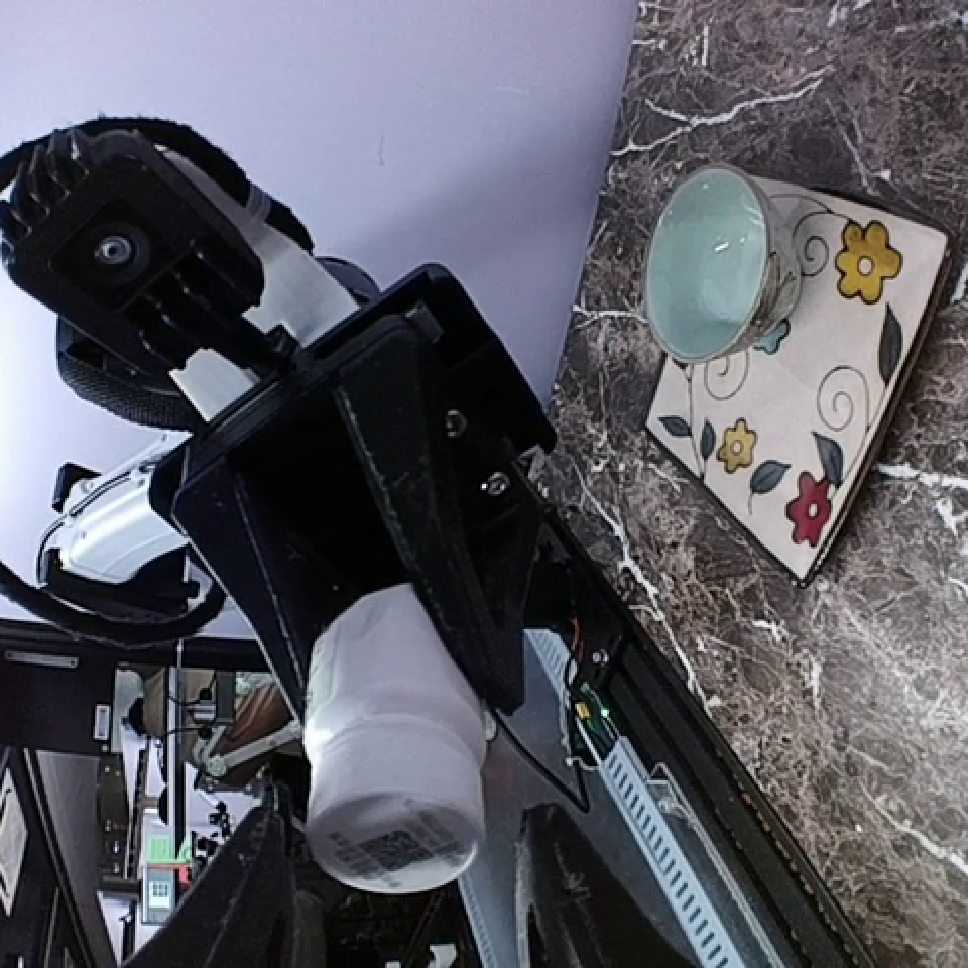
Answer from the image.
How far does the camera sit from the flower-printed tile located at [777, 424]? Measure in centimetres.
37.5
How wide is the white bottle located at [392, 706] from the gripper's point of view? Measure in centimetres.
2.8
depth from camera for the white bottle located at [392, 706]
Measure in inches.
3.9
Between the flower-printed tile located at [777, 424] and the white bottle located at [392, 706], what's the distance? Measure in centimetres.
36.5
